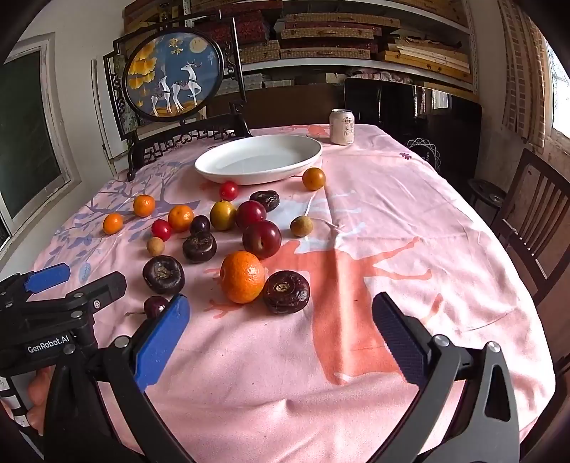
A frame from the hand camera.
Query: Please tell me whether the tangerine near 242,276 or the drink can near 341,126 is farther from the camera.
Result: the drink can
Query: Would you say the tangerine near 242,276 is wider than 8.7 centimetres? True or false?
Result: false
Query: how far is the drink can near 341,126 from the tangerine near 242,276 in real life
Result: 471 millimetres
